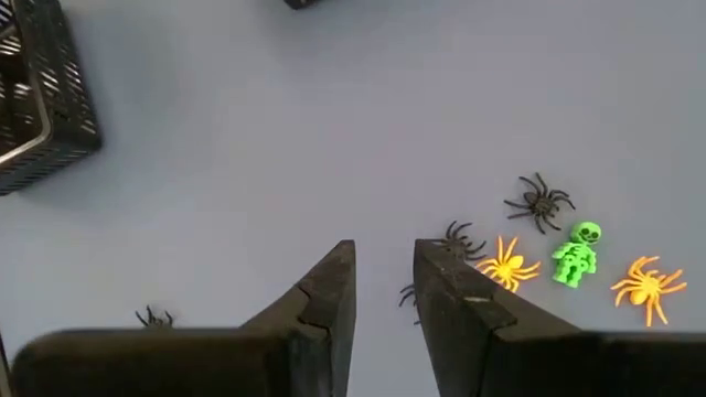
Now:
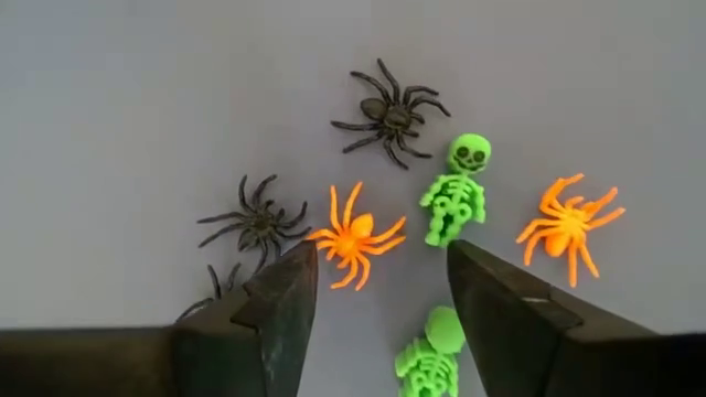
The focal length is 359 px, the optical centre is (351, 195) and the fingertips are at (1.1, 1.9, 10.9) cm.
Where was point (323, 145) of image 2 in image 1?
[497, 212]
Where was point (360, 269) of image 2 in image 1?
[511, 286]
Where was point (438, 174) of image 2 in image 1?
[564, 240]
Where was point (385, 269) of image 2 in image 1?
[526, 289]
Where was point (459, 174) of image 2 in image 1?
[581, 243]
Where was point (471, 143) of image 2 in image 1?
[591, 227]
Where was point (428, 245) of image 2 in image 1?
[555, 281]
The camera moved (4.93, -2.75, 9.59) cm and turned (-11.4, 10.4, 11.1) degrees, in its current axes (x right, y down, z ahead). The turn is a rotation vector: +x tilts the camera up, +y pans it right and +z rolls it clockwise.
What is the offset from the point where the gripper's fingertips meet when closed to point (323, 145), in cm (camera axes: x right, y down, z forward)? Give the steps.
In image 1: (497, 212)
Lens distortion: small
Corrected for the turn = (497, 212) rotated by (11.4, -10.4, -11.1) degrees = (421, 120)
Parallax in x = 421 - 323 = 98 px
Pixels from centre = 421 - 351 = 70 px
Depth = (focal length * move right - pixels from centre * move ahead) / parallax = (359 * 4.93 - 70 * 9.59) / 98 = (1769.87 - 671.3) / 98 = 1098.57 / 98 = 11.2 cm
Right of the camera = (x - centre x) * depth / focal length = (323 - 351) * 11.2 / 359 = -0.9 cm
Down from the camera = (y - centre y) * depth / focal length = (145 - 195) * 11.2 / 359 = -1.6 cm
Offset = (right, down, depth) - fingertips = (-0.9, -1.6, 11.2) - (1.1, 1.9, 10.9) = (-2.0, -3.5, 0.3) cm
Would the fingertips close on that exact spot? no
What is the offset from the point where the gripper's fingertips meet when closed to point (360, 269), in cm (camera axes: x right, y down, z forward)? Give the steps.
In image 1: (511, 286)
Lens distortion: small
Corrected for the turn = (511, 286) rotated by (11.4, -10.4, -11.1) degrees = (442, 186)
Parallax in y = 186 - 269 = -83 px
Pixels from centre = 186 - 195 = -9 px
Depth = (focal length * move down - pixels from centre * move ahead) / parallax = (359 * (-2.75) - (-9) * 9.59) / (-83) = (-987.25 - (-86.31)) / (-83) = -900.94 / (-83) = 10.9 cm
Right of the camera = (x - centre x) * depth / focal length = (360 - 351) * 10.9 / 359 = 0.3 cm
Down from the camera = (y - centre y) * depth / focal length = (269 - 195) * 10.9 / 359 = 2.2 cm
Offset = (right, down, depth) - fingertips = (0.3, 2.2, 10.9) - (1.1, 1.9, 10.9) = (-0.8, 0.3, 0.0) cm
Would the fingertips close on that exact spot? yes
